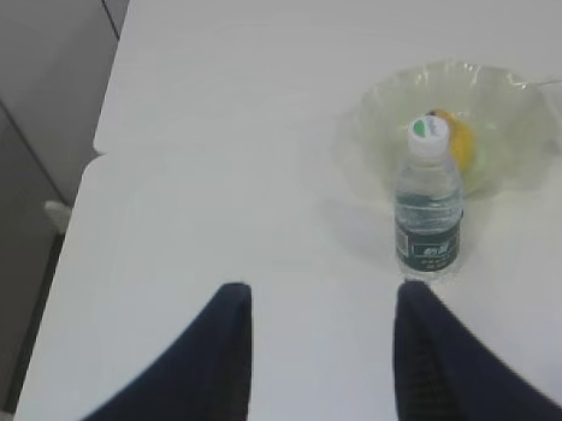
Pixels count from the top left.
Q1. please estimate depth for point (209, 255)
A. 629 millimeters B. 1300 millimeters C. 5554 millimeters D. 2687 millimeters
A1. A

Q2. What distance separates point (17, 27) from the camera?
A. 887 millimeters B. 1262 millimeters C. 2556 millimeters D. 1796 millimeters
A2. B

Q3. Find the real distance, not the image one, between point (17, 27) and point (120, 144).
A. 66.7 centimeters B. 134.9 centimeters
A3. A

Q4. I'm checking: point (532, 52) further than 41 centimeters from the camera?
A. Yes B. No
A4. A

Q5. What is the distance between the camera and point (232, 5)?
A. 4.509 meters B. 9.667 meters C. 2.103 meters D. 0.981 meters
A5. D

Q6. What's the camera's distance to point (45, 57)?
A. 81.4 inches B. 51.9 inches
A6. B

